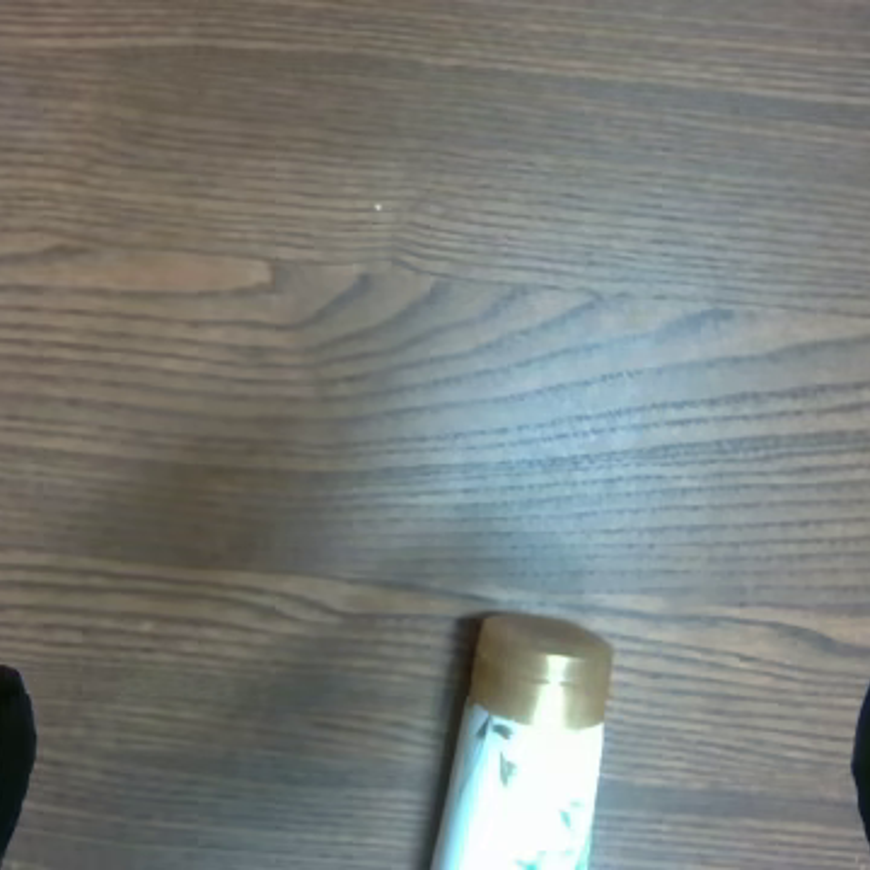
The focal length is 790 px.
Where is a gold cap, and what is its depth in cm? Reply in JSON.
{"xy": [540, 660], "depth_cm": 26.0}
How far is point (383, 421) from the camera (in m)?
0.31
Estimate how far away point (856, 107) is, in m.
0.32
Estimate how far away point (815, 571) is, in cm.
31.2
